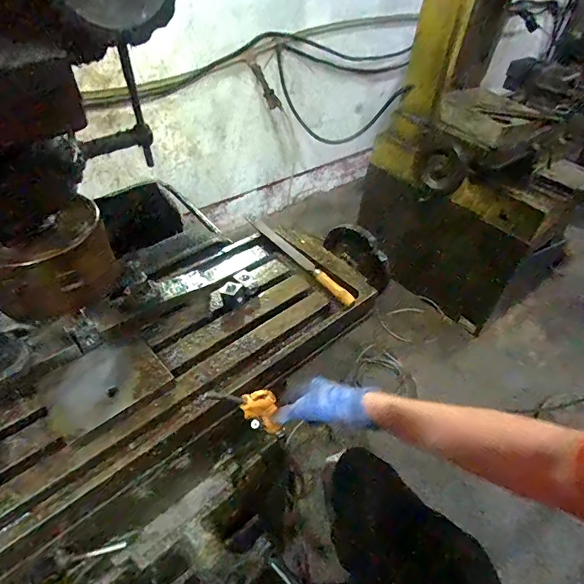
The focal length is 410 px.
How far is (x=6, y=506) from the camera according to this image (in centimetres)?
41.2

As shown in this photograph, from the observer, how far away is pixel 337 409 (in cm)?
50.0

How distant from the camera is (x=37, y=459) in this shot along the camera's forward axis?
1.450 ft

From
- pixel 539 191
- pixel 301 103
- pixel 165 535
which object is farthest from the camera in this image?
pixel 301 103

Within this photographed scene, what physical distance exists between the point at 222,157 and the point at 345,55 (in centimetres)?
82.8

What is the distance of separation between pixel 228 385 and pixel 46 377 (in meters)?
0.218

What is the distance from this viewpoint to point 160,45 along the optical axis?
4.835 ft

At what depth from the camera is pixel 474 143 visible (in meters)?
1.159

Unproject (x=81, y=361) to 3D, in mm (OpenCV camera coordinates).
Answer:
(-261, 86, 513)

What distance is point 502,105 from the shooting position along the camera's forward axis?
51.77 inches

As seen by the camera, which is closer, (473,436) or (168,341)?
(473,436)

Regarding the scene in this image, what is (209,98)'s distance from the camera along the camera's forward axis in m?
1.698

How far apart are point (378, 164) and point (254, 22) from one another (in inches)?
30.65

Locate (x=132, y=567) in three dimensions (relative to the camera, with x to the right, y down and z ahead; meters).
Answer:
(-0.209, 0.360, 0.541)

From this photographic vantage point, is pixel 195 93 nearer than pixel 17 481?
No

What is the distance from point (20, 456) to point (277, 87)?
172.1cm

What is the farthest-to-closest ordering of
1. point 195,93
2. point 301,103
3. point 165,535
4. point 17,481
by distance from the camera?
point 301,103 → point 195,93 → point 165,535 → point 17,481

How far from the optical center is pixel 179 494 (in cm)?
59.4

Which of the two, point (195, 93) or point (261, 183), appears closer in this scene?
point (195, 93)

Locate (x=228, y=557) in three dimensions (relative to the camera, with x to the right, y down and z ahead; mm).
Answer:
(-87, 362, 564)

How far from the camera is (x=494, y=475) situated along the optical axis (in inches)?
16.77

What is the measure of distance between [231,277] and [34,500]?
1.151 ft

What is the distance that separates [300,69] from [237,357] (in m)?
1.776
